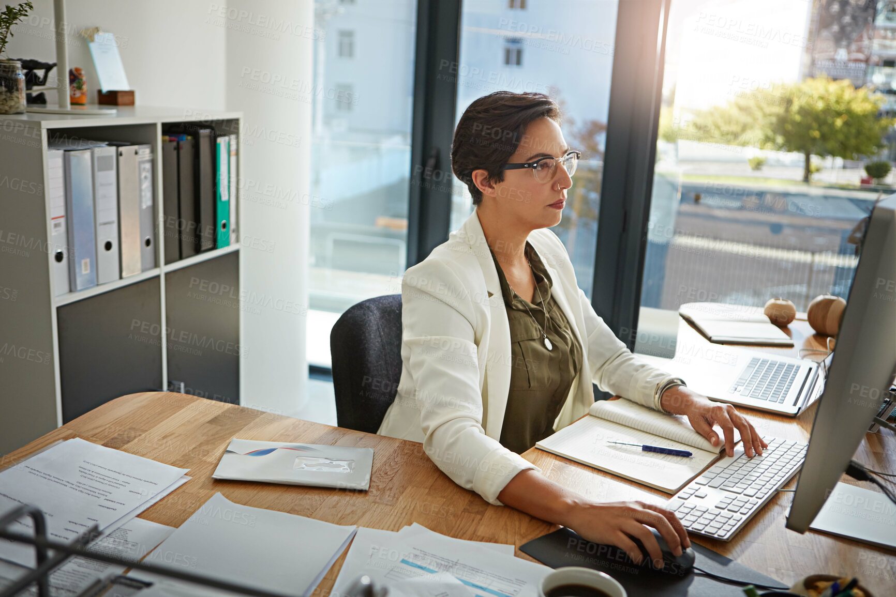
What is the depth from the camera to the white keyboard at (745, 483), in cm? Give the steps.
Opposite edges: (691, 532), (787, 440)
Physical size across the line of sight ≈ 22.5 cm
Apparent size = √((787 - 691)² + (532 - 440)²) = 133 px
Focal length ≈ 730 px
Distance = focal length × physical size / apparent size = 730 × 22.5 / 133 = 123.5 cm
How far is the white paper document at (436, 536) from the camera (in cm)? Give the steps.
Opposite edges: (402, 528), (514, 548)
Physical size across the line of sight ≈ 16.6 cm
Apparent size = √((514 - 402)² + (548 - 528)²) = 114 px
Distance = focal length × physical size / apparent size = 730 × 16.6 / 114 = 106.3 cm
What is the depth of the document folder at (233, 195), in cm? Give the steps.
Opposite edges: (233, 134), (234, 243)
Physical size across the line of sight ≈ 37.6 cm
Apparent size = √((234 - 233)² + (243 - 134)²) = 109 px
Distance = focal length × physical size / apparent size = 730 × 37.6 / 109 = 251.8 cm
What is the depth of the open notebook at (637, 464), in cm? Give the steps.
Opposite edges: (536, 445), (721, 448)
Physical size across the line of sight ≈ 35.6 cm
Apparent size = √((721 - 536)² + (448 - 445)²) = 185 px
Distance = focal length × physical size / apparent size = 730 × 35.6 / 185 = 140.5 cm
